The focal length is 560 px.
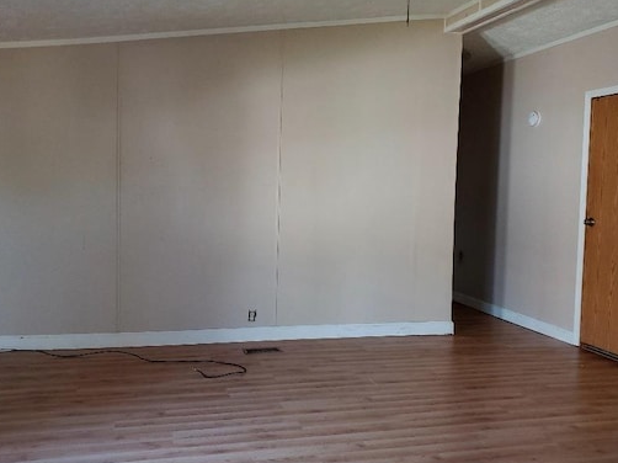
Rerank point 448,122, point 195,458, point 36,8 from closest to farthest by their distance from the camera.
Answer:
1. point 195,458
2. point 36,8
3. point 448,122

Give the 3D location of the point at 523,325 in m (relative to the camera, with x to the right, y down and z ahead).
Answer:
(2.06, 0.90, 5.36)

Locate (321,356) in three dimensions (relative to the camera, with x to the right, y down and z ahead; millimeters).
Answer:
(100, 966, 4312)

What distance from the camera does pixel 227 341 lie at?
15.1 ft

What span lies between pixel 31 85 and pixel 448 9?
335cm

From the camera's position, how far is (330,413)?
10.5ft

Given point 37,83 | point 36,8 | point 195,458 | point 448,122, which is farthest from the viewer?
point 448,122

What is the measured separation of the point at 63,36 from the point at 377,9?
239 centimetres

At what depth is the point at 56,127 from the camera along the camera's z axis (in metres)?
4.22

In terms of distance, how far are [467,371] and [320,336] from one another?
1301mm

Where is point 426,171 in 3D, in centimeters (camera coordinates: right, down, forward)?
(104, -53, 492)

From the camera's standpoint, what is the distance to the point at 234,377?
3769 mm

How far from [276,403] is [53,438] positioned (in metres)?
1.21

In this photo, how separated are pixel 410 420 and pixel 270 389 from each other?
0.92 m

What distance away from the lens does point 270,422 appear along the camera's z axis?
304cm

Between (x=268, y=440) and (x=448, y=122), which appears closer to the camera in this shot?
(x=268, y=440)

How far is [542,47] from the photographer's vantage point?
16.6 ft

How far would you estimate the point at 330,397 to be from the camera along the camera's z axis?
11.4ft

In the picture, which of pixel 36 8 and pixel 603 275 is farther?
pixel 603 275

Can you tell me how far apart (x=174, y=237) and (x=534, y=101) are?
11.5 feet

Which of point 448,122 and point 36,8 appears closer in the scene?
point 36,8

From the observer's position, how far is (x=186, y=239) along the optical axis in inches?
177

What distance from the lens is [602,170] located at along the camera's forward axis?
4.47 meters
